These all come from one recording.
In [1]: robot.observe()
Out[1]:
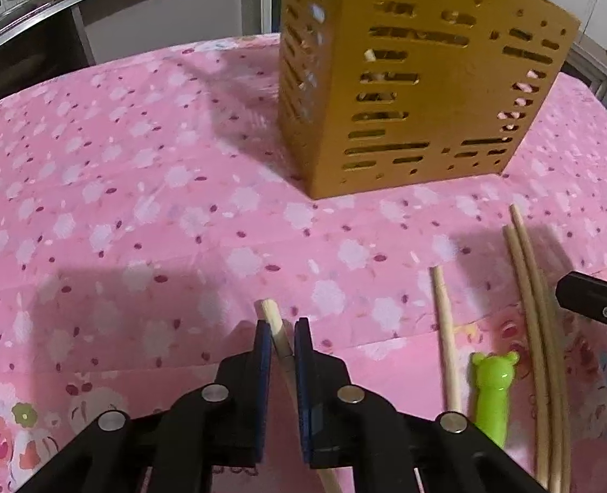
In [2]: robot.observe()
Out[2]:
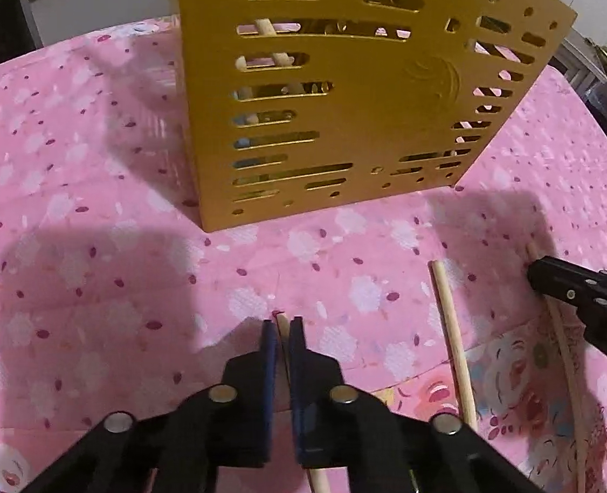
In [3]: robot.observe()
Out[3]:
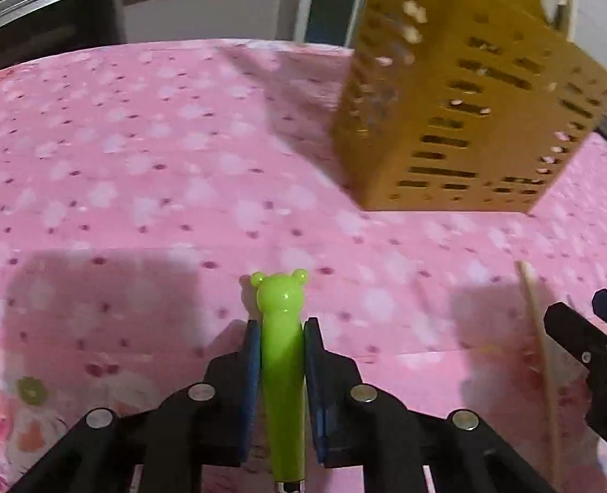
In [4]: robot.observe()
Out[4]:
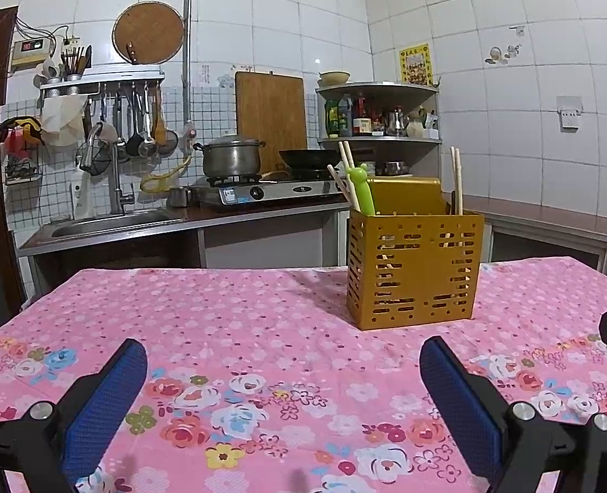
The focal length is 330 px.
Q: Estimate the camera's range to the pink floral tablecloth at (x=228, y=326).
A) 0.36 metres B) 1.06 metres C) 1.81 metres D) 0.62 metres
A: A)
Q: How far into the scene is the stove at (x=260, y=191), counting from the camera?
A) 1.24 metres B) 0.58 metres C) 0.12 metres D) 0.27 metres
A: A)
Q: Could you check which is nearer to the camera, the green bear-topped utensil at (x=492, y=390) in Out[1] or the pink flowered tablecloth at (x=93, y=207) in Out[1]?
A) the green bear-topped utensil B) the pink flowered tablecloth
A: A)
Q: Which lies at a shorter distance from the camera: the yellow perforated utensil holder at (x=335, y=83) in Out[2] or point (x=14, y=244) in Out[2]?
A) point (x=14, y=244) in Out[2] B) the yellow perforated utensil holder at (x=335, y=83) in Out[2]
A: B)
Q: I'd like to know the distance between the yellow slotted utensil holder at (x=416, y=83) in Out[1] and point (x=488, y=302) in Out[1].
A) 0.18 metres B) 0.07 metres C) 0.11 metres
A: C)
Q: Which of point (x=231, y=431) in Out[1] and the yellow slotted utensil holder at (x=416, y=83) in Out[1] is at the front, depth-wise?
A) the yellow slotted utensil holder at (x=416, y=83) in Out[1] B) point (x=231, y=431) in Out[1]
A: B)
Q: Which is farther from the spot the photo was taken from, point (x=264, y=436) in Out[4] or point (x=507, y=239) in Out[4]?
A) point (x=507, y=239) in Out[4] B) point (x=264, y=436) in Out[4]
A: A)
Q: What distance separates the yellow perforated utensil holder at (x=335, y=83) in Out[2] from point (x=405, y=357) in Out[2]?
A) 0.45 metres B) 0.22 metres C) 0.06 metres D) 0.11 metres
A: D)
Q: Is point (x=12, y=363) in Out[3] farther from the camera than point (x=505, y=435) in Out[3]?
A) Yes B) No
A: B)
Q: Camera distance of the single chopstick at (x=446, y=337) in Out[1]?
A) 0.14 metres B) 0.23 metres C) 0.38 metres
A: A)
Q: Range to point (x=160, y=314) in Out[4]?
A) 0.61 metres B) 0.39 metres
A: B)
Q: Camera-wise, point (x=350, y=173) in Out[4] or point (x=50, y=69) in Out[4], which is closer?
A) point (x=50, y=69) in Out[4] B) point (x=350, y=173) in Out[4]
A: B)
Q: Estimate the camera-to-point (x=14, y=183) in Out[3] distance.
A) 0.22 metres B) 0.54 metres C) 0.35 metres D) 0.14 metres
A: D)
